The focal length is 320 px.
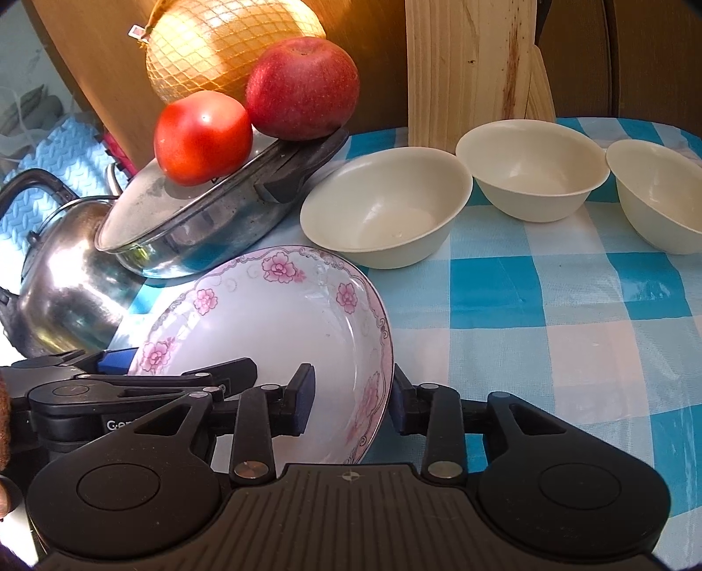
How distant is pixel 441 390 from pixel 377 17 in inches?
13.78

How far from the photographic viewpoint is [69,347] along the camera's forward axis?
303mm

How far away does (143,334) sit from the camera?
0.874 feet

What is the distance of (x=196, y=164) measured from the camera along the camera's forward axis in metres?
0.178

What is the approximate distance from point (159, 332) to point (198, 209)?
0.294 ft

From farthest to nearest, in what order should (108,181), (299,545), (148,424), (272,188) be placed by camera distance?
(108,181) → (272,188) → (148,424) → (299,545)

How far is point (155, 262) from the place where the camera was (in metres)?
0.244

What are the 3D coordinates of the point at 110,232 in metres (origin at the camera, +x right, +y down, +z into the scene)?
(-0.219, -0.060, 0.239)

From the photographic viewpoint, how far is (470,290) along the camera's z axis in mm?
187

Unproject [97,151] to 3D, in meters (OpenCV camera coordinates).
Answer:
(-0.550, -0.318, 0.505)

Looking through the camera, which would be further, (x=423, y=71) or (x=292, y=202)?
(x=292, y=202)

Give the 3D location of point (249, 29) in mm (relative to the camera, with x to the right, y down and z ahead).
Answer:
(-76, -205, 179)

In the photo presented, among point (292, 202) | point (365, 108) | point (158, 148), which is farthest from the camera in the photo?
point (365, 108)

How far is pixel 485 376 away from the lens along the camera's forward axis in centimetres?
15.2

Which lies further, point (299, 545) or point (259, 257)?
point (259, 257)

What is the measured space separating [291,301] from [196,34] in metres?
0.216

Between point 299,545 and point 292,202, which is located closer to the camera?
point 299,545

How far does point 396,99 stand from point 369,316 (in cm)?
29.7

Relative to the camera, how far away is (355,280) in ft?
0.520

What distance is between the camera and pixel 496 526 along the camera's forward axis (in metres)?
0.040

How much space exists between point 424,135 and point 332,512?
1.009ft

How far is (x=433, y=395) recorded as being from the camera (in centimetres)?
9.1

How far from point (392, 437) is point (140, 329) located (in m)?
0.264
